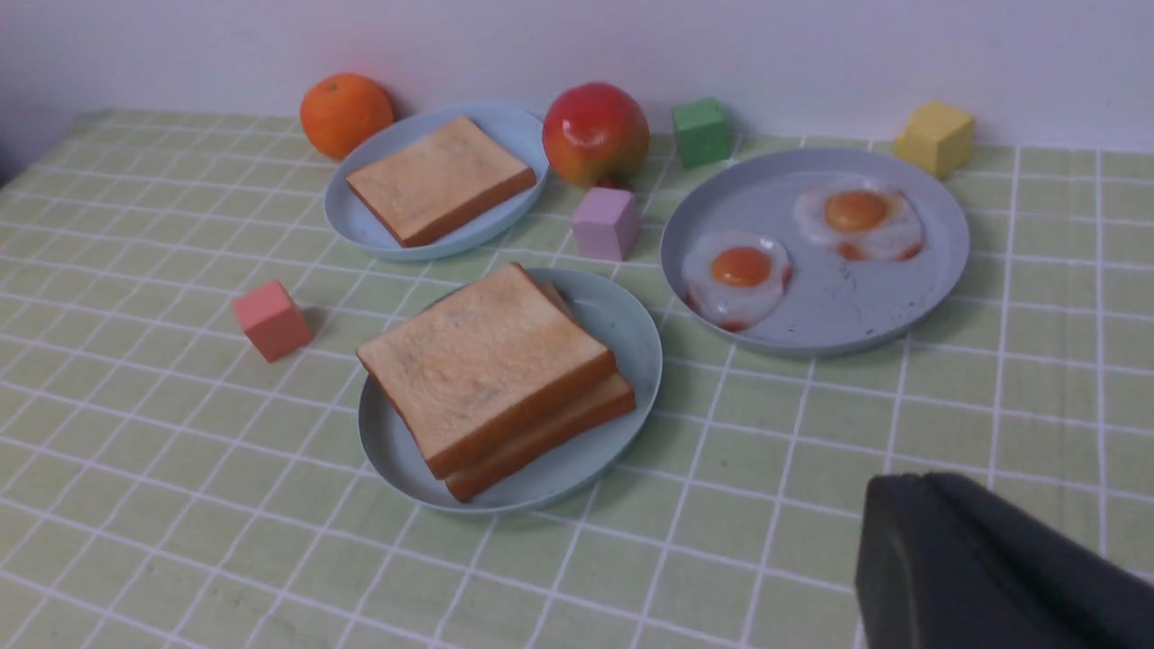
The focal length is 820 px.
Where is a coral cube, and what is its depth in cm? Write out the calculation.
Pixel: (270, 318)
Edges: (253, 289), (289, 352)
Apparent span = √((289 − 253)² + (352 − 289)²) = 73 px
Physical span ≈ 4.9 cm
Depth = focal length × physical span ÷ apparent span = 820 × 4.9 ÷ 73 = 55.0 cm
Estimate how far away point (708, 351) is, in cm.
49.4
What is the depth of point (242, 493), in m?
0.492
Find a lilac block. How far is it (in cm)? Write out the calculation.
Pixel: (607, 217)
Edges: (601, 259), (611, 189)
Apparent span = √((611 − 601)² + (259 − 189)²) = 71 px
Physical span ≈ 4.8 cm
Depth = focal length × physical span ÷ apparent span = 820 × 4.8 ÷ 71 = 55.4 cm
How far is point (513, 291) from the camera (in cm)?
50.4
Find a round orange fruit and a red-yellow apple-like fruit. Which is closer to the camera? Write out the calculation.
Round orange fruit: pixel (346, 106), depth ≈ 69.2 cm
Red-yellow apple-like fruit: pixel (595, 138), depth ≈ 57.0 cm
Compare the depths: 57.0 < 69.2
Answer: red-yellow apple-like fruit
